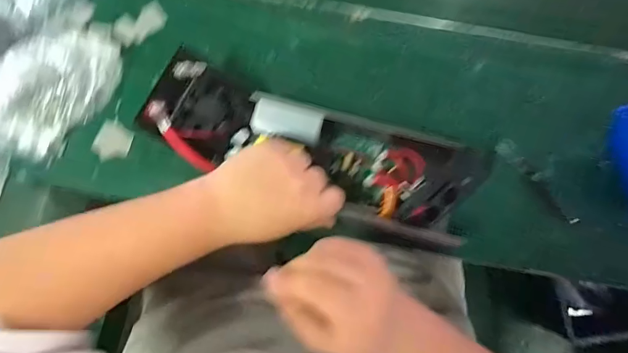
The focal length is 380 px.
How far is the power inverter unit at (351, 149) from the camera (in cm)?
39.7
